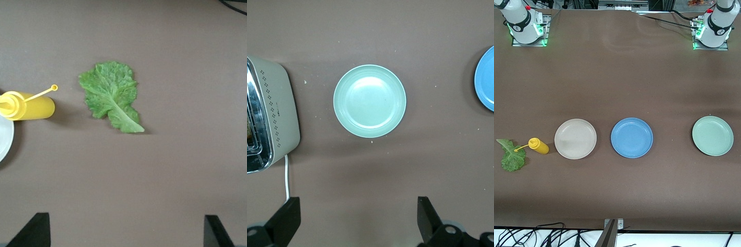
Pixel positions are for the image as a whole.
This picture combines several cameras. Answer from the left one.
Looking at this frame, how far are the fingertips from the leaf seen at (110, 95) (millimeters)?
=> 401 millimeters
